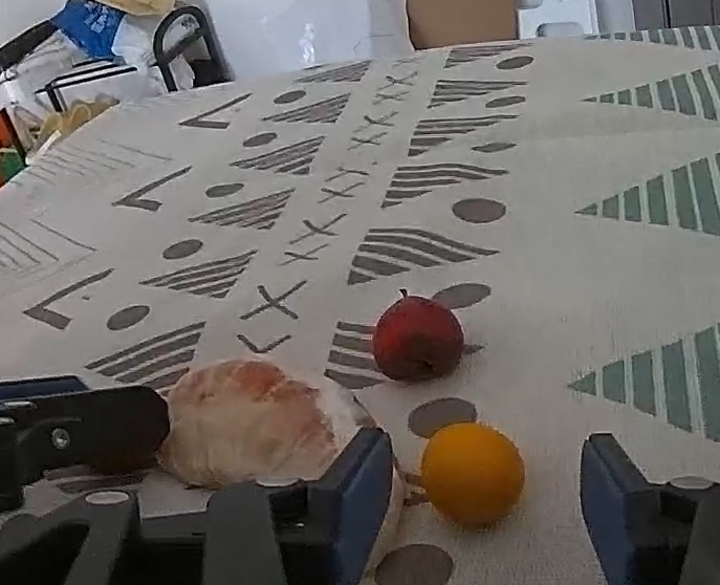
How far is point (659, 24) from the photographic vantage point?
143.8cm

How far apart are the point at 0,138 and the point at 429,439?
2.237 meters

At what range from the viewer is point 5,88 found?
191.1 centimetres

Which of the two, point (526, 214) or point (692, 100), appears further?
point (692, 100)

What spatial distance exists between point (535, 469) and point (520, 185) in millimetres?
129

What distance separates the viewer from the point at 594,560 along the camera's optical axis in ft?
0.515

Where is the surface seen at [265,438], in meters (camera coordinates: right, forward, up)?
(-0.025, 0.199, -0.037)

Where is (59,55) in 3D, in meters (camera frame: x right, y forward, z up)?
(-0.770, 1.802, 0.577)

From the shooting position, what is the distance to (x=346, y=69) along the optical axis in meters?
0.435

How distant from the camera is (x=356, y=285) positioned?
0.256 m

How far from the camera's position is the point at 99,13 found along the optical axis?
168.2 centimetres

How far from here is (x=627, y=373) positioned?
0.638 ft

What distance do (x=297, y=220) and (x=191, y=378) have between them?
10.2 cm

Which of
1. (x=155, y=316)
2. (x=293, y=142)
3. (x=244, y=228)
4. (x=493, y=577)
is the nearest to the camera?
(x=493, y=577)

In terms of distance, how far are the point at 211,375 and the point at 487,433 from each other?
8.6 centimetres

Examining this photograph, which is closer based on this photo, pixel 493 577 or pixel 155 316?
pixel 493 577

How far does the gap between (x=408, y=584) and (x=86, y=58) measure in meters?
1.781

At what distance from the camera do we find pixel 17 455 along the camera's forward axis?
0.498ft

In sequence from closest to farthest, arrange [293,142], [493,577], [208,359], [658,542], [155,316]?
[658,542] → [493,577] → [208,359] → [155,316] → [293,142]

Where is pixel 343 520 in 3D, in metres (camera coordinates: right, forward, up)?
(-0.003, 0.099, -0.030)

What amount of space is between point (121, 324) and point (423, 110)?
17.2cm

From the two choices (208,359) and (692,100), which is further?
(692,100)

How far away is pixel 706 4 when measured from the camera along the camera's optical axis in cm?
138.0
